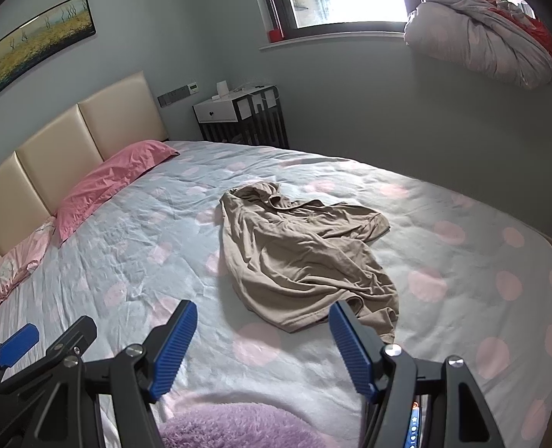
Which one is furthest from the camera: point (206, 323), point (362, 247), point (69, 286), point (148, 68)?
point (148, 68)

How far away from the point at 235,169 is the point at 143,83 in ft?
3.491

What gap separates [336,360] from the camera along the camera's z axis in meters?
0.269

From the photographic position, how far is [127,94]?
108.0cm

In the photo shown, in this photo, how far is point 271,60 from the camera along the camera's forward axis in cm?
134.0

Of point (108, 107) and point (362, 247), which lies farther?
point (108, 107)

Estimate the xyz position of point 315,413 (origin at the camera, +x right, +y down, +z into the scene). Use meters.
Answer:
(0.053, 0.233, 0.220)

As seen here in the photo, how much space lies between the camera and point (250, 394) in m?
0.250

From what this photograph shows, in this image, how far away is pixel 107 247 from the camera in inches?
23.36

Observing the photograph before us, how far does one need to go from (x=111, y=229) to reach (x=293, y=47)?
4.703ft

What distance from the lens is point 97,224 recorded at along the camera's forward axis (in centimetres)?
72.9

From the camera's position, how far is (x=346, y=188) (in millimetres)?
563

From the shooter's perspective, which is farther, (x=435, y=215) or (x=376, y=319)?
(x=435, y=215)

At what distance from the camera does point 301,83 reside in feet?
4.438

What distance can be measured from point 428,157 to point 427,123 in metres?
0.206

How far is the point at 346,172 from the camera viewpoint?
24.39 inches

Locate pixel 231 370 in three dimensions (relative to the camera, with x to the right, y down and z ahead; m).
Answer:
(-0.060, 0.205, 0.281)

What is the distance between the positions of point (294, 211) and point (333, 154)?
121.3cm

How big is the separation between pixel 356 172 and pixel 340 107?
926 mm

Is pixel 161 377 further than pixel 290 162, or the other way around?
pixel 290 162

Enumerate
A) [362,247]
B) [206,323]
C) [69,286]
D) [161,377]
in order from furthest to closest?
1. [69,286]
2. [362,247]
3. [206,323]
4. [161,377]

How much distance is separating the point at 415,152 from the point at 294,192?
103.2cm

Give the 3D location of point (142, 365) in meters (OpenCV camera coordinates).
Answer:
(-0.051, 0.054, 0.068)
